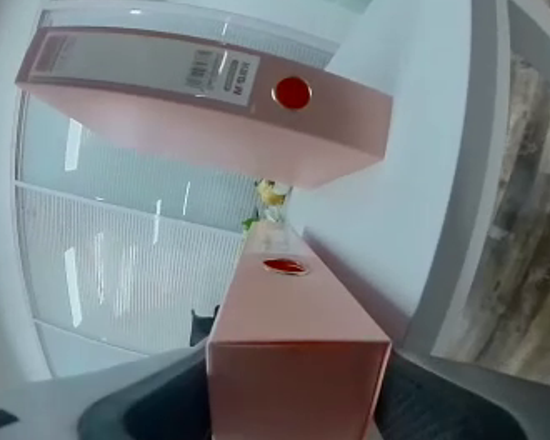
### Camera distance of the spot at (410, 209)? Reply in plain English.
That's 0.139m.

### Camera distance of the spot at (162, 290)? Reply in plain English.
That's 1.519m.

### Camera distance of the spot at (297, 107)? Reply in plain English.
That's 0.174m.

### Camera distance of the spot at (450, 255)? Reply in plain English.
That's 0.111m.

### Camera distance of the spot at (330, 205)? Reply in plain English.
That's 0.293m.

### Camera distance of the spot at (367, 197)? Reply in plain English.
That's 0.201m.

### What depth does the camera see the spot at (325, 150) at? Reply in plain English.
It's 0.200m away.

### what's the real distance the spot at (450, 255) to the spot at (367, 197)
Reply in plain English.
Close to 0.099m.

